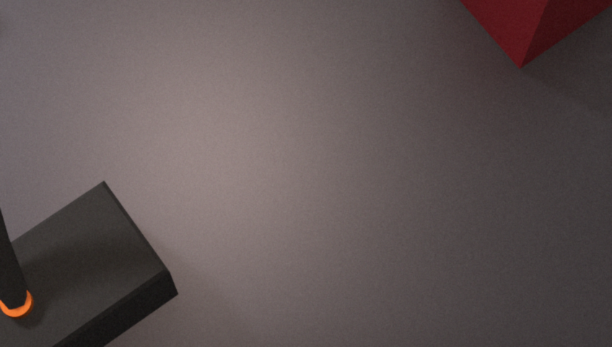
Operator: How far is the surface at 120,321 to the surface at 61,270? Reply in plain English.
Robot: The surface at 61,270 lies at a distance from the surface at 120,321 of about 3.9 centimetres.
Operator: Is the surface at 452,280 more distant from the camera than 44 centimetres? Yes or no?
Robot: Yes
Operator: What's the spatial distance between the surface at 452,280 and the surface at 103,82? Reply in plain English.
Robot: The direct distance between the surface at 452,280 and the surface at 103,82 works out to 21.1 centimetres.
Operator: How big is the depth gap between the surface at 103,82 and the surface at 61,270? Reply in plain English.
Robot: Taking the surface at 61,270 as the reference, the surface at 103,82 is farther away by 8.3 centimetres.
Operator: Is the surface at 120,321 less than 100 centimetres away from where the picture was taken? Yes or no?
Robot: Yes
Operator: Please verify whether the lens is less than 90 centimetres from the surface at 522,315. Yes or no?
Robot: Yes
